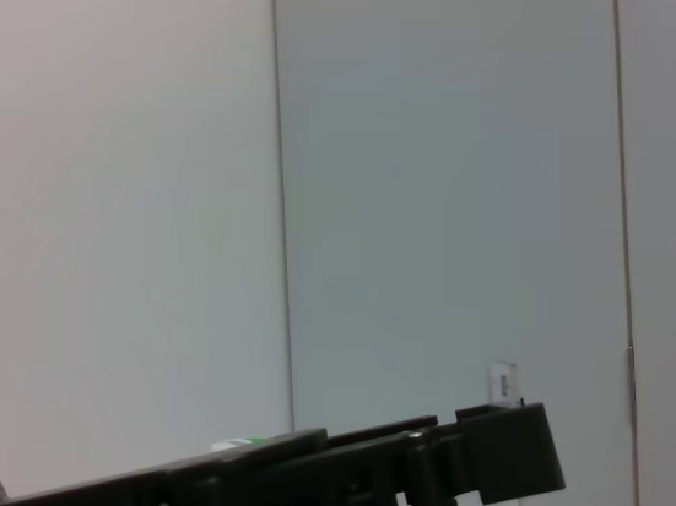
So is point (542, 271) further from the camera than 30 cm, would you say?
yes

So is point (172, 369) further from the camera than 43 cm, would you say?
yes

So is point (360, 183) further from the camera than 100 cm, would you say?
no

